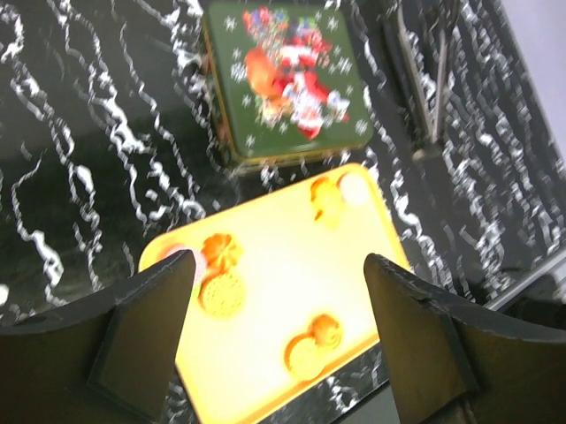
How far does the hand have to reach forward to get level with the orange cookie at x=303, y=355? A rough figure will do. 5 centimeters forward.
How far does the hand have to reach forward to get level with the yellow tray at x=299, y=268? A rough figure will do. 14 centimeters forward.
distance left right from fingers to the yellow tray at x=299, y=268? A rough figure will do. Should be 2 centimeters right.
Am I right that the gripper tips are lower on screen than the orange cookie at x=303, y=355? No.
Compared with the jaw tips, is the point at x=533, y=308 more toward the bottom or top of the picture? The point at x=533, y=308 is closer to the bottom edge than the jaw tips.
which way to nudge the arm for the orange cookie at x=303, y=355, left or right My answer: right.
